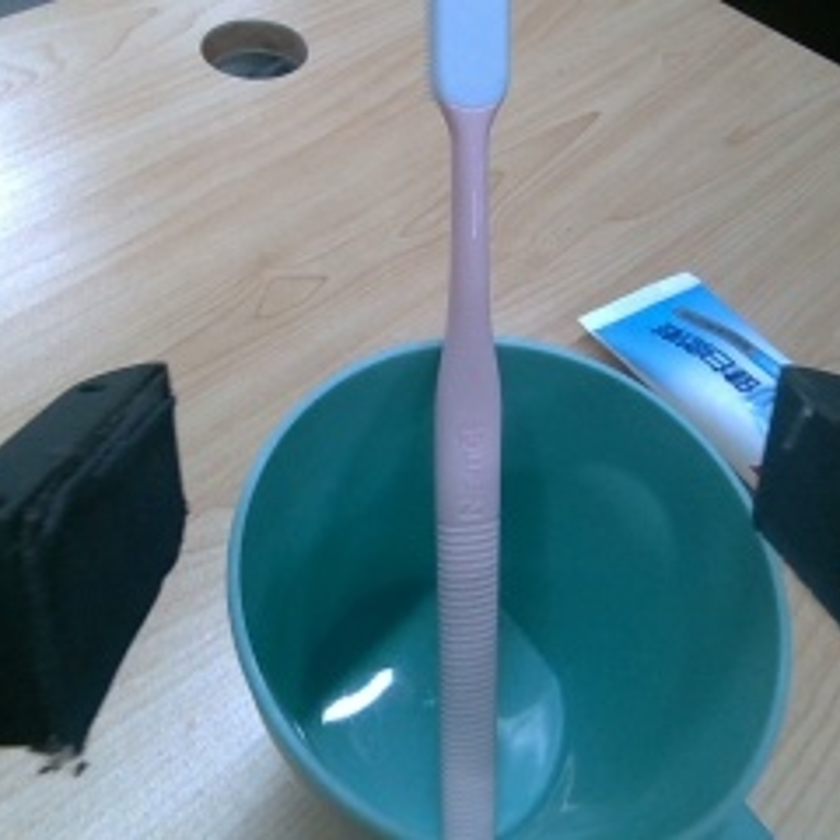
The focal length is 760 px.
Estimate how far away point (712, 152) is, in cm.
35.1
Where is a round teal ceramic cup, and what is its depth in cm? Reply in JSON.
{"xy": [593, 579], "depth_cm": 17.2}
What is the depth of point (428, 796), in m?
0.185
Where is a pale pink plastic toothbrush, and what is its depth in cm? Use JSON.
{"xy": [470, 439], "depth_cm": 13.8}
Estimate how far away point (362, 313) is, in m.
0.273
